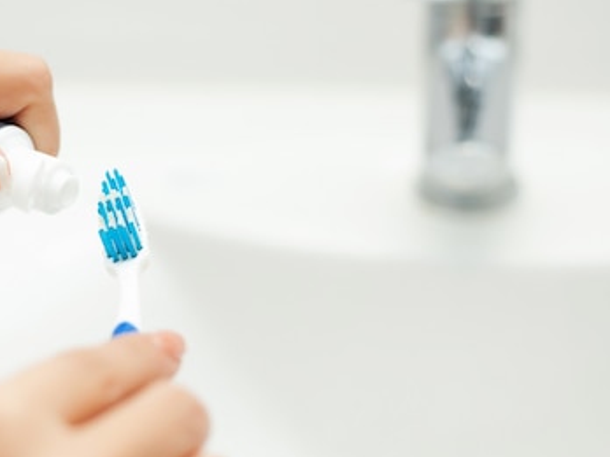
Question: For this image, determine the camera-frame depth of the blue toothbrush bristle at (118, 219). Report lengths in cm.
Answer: 60.0

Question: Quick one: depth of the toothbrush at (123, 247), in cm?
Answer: 59.1

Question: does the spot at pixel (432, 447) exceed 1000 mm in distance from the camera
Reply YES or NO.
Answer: NO

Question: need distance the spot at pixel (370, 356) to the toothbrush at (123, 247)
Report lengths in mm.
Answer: 209

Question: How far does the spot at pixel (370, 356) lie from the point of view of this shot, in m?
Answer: 0.768

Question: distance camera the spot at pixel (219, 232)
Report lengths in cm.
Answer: 77.5

